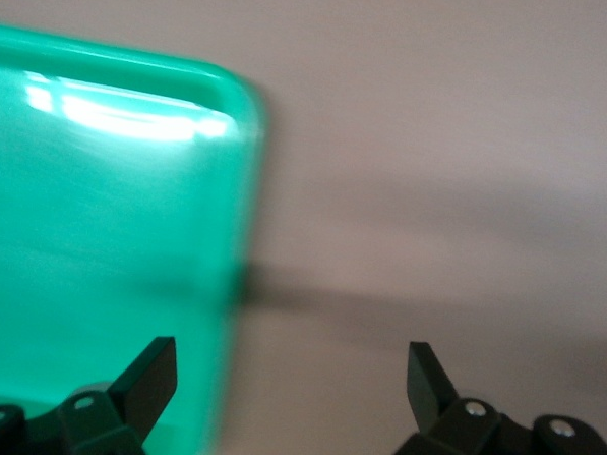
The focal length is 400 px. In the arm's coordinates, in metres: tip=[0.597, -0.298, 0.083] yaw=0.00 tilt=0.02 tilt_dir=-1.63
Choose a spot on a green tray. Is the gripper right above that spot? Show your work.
Green tray: at (125, 150)
Where the gripper would land: (301, 299)
Offset right in the image ≈ -0.103 m
Offset up in the image ≈ 0.094 m
Image right, in the arm's axes = (cos(yaw), sin(yaw)) = (cos(0.00), sin(0.00)) = (1.000, 0.000)
Image up, in the arm's axes = (-sin(yaw), cos(yaw)) = (0.000, 1.000)
Move = offset right · image right + offset up · image up = -0.103 · (1.000, 0.000) + 0.094 · (0.000, 1.000) = (-0.103, 0.094) m
Goal = tip + move = (0.597, -0.298) + (-0.103, 0.094) = (0.494, -0.204) m
Length of the move = √((-0.103)² + 0.094²) = 0.139 m
Lined up (within 0.02 m)? 0.139 ≥ 0.02, so no
